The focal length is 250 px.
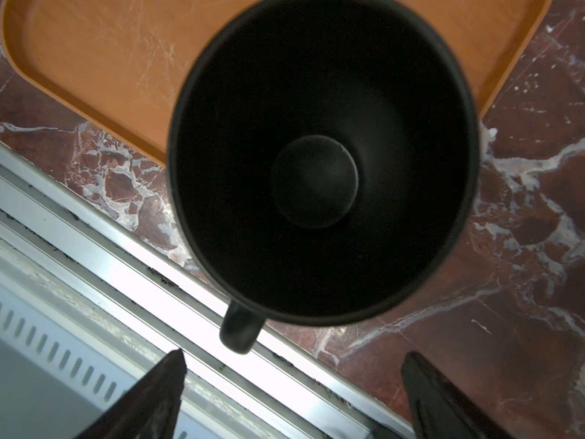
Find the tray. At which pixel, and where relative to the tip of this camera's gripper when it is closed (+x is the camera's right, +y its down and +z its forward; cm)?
[92,49], offset (-14.0, -16.4, 8.1)

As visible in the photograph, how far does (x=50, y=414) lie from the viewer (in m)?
0.200

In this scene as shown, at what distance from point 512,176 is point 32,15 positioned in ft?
1.147

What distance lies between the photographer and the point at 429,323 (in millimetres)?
177

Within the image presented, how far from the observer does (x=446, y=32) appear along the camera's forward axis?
0.159m

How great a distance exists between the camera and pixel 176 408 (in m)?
0.087

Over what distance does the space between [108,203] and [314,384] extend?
20.3cm

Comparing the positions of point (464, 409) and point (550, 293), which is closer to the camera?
point (464, 409)

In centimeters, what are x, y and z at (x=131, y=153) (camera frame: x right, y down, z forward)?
(-11.9, -4.6, 18.2)

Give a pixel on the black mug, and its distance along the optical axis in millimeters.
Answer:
[320, 170], 159 millimeters

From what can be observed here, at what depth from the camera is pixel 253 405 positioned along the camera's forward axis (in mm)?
189

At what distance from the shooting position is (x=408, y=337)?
0.586 ft

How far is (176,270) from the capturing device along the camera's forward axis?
186 mm

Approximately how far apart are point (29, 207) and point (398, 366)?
0.993 ft

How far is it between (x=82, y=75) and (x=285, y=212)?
0.174m

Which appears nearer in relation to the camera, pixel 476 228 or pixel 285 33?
pixel 285 33

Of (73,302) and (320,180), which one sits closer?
(320,180)

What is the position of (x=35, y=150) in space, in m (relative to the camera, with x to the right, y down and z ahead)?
(-0.197, -0.050, 0.187)

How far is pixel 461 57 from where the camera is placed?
159mm
